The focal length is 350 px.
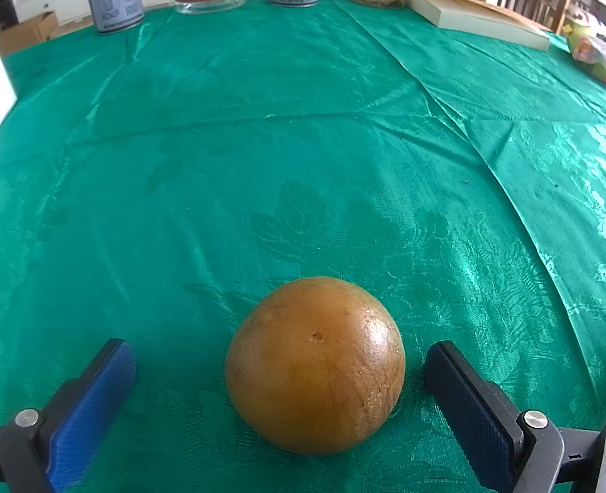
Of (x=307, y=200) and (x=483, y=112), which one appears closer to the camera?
(x=307, y=200)

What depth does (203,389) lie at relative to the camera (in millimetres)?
104

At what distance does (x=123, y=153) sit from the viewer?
0.17 metres

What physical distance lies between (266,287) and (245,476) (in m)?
0.07

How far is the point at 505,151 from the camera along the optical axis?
7.49 inches

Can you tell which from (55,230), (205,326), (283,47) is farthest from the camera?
(283,47)

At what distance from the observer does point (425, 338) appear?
119 mm

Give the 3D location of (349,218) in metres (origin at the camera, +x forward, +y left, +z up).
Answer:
(0.150, -0.020, 0.012)

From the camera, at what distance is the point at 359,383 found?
0.240 ft

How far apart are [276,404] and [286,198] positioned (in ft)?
0.33

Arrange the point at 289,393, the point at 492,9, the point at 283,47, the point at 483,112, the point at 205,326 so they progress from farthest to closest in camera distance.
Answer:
1. the point at 492,9
2. the point at 283,47
3. the point at 483,112
4. the point at 205,326
5. the point at 289,393

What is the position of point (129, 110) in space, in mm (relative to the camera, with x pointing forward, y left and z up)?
(197, 112, 89)

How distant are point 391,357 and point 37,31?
2781 mm

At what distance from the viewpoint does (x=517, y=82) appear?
26.5 centimetres

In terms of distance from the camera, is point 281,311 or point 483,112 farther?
point 483,112

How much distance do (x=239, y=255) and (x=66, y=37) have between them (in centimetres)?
42.9

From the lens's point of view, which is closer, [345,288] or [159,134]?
[345,288]

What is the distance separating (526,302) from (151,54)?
32.3 centimetres

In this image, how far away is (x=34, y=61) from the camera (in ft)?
0.91

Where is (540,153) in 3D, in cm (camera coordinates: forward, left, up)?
(19.5, -16.4, 6.2)

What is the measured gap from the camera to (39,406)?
0.299ft

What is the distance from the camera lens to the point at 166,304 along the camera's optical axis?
121 millimetres

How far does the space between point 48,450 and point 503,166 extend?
23.6cm
